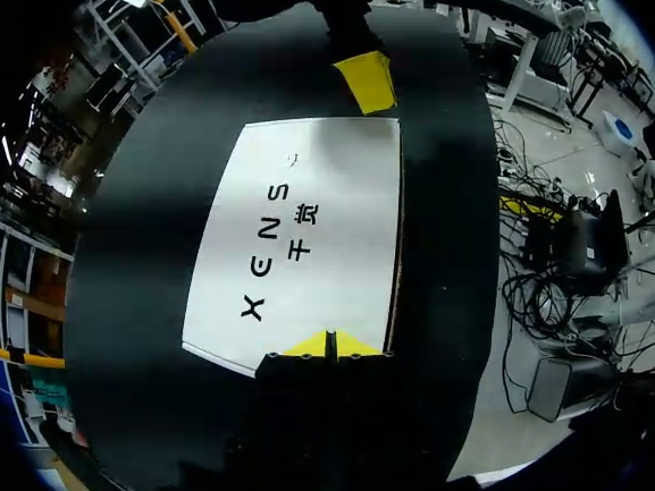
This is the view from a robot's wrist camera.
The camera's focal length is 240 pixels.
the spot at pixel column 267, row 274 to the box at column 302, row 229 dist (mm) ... 33
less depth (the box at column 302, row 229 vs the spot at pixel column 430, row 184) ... box at column 302, row 229
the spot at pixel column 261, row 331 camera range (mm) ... 123
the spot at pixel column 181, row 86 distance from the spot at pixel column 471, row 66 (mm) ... 544
